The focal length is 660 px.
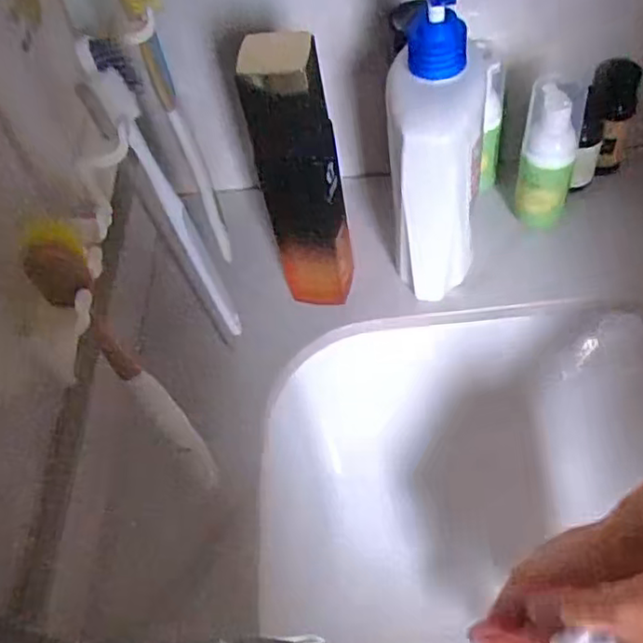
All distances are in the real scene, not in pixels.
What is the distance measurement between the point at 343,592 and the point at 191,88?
35.8 cm

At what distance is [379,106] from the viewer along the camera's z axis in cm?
45.3

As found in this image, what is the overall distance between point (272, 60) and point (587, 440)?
33.6 centimetres

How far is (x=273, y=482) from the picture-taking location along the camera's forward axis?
1.478 ft

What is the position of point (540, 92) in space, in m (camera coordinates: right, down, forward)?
(0.131, -0.138, 0.384)

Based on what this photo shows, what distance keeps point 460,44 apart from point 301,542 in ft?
1.086

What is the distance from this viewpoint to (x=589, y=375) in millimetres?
443

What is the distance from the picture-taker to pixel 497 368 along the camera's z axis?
44.9 cm

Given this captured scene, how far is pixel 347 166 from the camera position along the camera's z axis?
502 mm

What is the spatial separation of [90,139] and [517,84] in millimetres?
353

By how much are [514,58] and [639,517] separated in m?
0.310

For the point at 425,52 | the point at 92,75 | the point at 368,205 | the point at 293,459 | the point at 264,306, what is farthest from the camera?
the point at 264,306

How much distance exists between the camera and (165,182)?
27.3cm

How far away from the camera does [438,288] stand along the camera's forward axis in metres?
0.420

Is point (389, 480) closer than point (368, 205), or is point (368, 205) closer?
point (389, 480)

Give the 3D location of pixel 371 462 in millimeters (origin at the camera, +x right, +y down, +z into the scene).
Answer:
(36, 100, 471)

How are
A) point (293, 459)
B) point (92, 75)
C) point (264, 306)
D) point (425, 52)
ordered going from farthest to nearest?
point (264, 306), point (293, 459), point (425, 52), point (92, 75)

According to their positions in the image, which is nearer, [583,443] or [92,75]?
[92,75]

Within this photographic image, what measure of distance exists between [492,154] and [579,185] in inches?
2.81

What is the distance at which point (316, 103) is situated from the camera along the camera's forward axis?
320mm

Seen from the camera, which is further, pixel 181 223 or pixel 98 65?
pixel 181 223

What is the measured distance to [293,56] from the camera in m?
0.308

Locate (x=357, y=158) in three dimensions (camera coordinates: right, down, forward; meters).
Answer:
(0.028, -0.124, 0.496)
